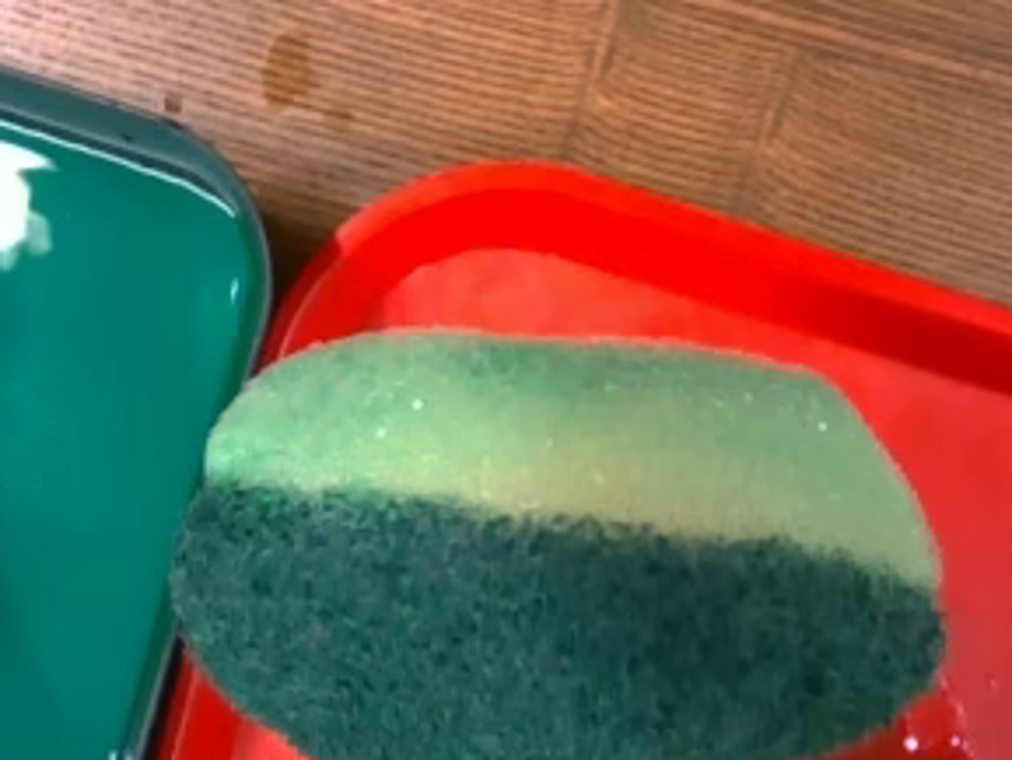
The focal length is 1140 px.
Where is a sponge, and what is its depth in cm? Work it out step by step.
Pixel: (555, 583)
Opposite edges: (183, 544), (901, 704)
Span in the image = √((901 − 183)² + (704 − 544)²) = 736 px
Physical span ≈ 5.1 cm
Depth = focal length × physical span ÷ span in the image = 1140 × 5.1 ÷ 736 = 7.9 cm
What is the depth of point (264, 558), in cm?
7.5
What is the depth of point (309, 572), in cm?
7.4
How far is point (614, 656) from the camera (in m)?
0.075
